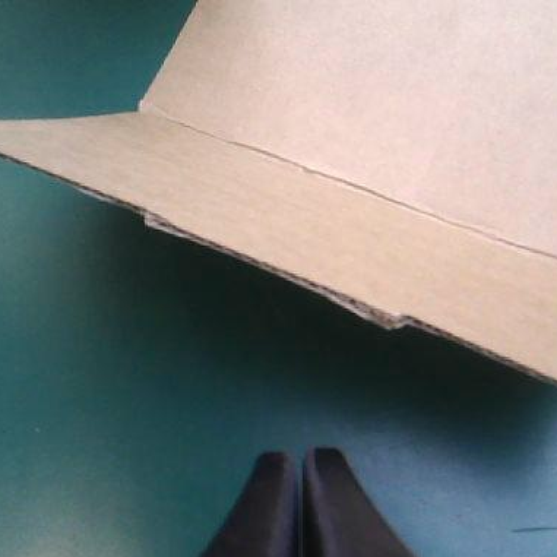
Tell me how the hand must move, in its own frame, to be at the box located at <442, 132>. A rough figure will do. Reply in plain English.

The fingertips will meet the box located at <442, 132> after a gripper-frame move of 5 centimeters to the right, 4 centimeters up and 15 centimeters forward.

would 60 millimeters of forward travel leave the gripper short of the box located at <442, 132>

yes

